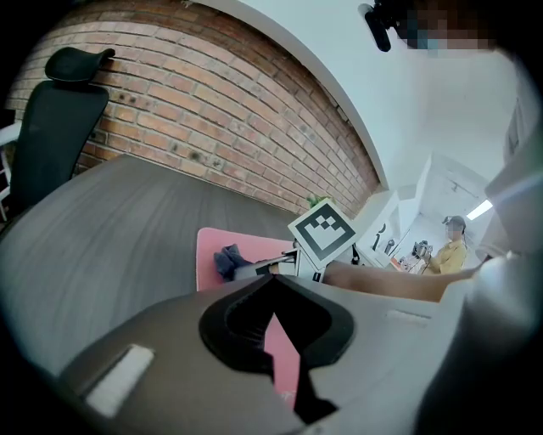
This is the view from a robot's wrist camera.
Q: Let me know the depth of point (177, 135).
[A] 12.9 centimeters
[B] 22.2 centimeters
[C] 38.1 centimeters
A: C
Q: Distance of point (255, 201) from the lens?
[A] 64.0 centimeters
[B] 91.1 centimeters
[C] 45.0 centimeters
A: A
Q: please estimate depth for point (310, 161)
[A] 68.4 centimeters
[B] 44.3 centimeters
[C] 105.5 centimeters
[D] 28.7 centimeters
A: A
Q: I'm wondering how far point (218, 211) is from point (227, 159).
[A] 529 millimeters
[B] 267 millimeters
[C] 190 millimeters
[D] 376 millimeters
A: B
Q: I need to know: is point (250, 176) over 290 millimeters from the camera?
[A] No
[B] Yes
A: B
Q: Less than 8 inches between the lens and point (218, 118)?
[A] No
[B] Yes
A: A
